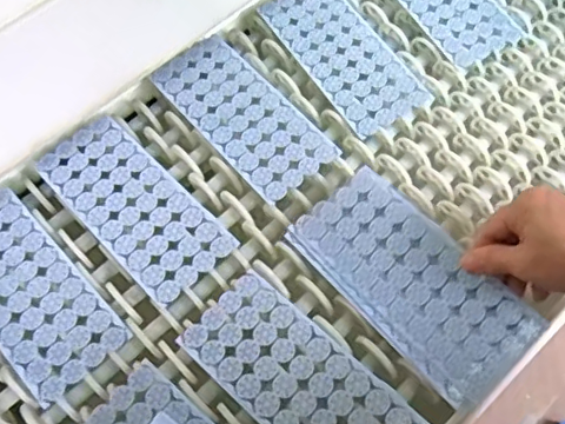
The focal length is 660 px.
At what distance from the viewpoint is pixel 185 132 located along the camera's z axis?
624 millimetres

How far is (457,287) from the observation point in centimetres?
49.0

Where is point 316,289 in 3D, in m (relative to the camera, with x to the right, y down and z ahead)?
(0.027, 0.062, 0.525)

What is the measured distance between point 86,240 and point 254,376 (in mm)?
203

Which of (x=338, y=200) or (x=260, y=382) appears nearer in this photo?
(x=260, y=382)

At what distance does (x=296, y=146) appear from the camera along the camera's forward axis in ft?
1.925

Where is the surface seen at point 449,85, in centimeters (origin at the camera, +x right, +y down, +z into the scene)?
(15.9, -12.1, 61.8)

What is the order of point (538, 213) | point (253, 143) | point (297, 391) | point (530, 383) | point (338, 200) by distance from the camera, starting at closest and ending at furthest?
point (538, 213)
point (297, 391)
point (338, 200)
point (253, 143)
point (530, 383)

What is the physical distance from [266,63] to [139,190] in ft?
0.601

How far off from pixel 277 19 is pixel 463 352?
37.6 cm

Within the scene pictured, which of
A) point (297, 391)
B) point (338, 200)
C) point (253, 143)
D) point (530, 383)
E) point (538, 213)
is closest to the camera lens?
point (538, 213)

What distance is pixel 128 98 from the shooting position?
669mm

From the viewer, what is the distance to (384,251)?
516mm

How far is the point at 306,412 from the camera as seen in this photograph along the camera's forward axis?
1.554ft

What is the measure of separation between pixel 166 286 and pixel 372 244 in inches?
6.61

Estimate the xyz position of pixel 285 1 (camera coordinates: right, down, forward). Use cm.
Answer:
(0.4, -21.3, 67.5)

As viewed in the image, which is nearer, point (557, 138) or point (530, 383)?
point (557, 138)

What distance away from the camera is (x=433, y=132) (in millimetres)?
586

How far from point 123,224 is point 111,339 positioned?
100mm

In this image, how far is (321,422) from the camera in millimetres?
470

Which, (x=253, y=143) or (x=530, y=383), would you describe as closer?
(x=253, y=143)

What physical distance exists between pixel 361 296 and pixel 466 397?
0.356 feet

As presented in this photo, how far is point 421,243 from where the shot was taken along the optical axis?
511 millimetres
